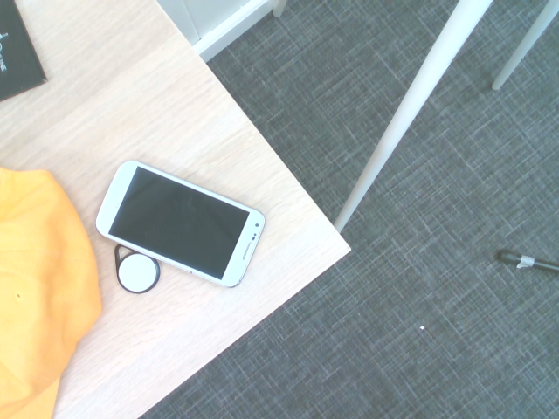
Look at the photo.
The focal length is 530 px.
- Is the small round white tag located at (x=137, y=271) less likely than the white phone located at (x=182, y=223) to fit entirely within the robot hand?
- no
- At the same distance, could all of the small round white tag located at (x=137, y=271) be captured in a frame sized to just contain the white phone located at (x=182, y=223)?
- yes
